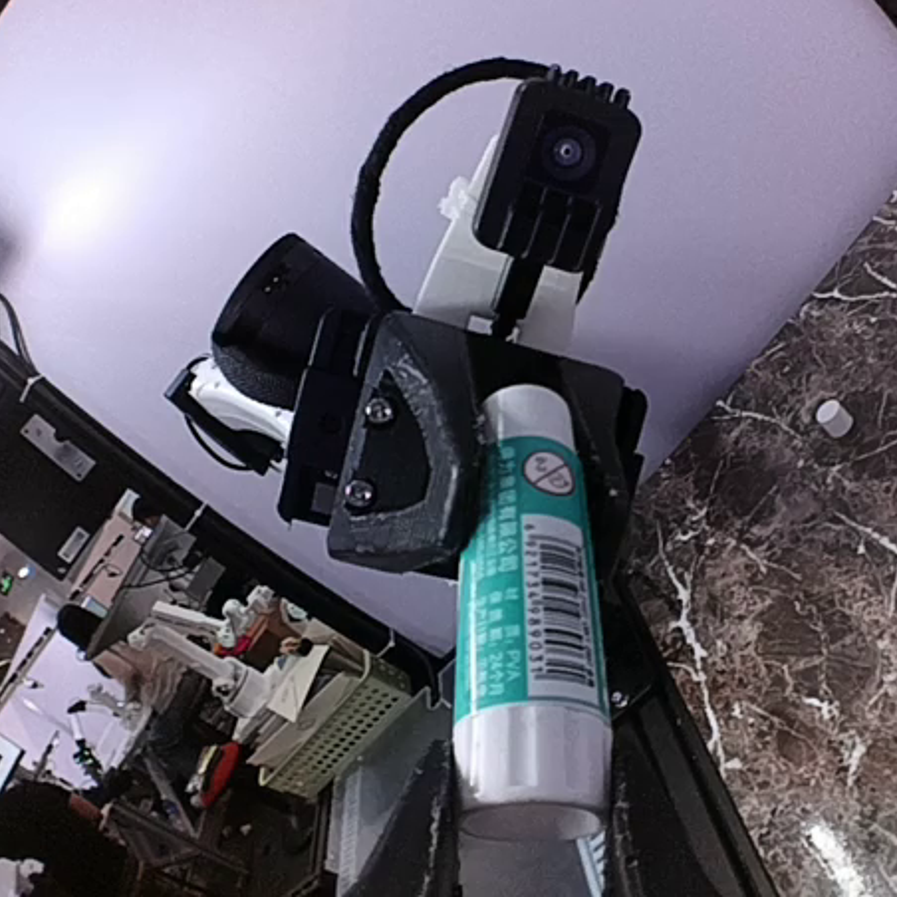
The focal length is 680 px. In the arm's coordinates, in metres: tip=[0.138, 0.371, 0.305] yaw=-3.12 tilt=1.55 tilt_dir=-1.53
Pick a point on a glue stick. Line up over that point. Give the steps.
Glue stick: pixel (532, 699)
Going straight down, the gripper lands at: (532, 767)
Error right in the image ≈ 0.013 m
Error up in the image ≈ 0.000 m
Image right, in the arm's axes = (cos(yaw), sin(yaw)) = (cos(-3.12), sin(-3.12)) = (-1.000, -0.022)
Image up, in the arm's axes = (-sin(yaw), cos(yaw)) = (0.022, -1.000)
Move = error right × image right + error up × image up = 0.013 × (-1.000, -0.022) + 0.000 × (0.022, -1.000) = (-0.013, 0.000) m
New position = tip + move = (0.138, 0.371) + (-0.013, 0.000) = (0.125, 0.371) m
Distance to move = √((-0.013)² + 0.000²) = 0.013 m
Already lined up (within 0.02 m)? 0.013 < 0.02, so yes
